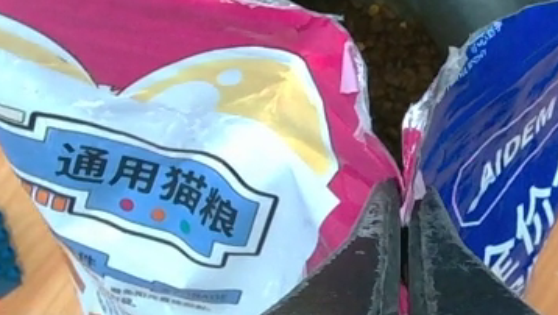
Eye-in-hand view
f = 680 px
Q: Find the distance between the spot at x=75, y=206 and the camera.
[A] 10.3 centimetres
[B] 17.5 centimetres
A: [B]
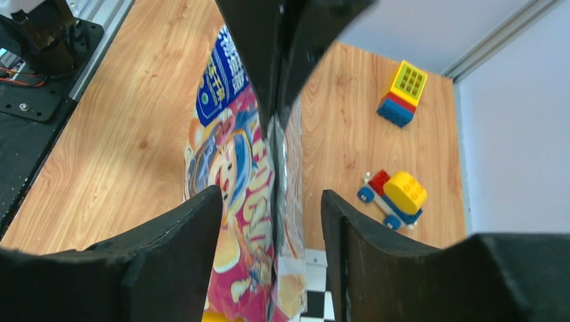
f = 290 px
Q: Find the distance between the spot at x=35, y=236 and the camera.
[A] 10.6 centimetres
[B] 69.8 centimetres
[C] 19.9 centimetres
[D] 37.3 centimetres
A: [D]
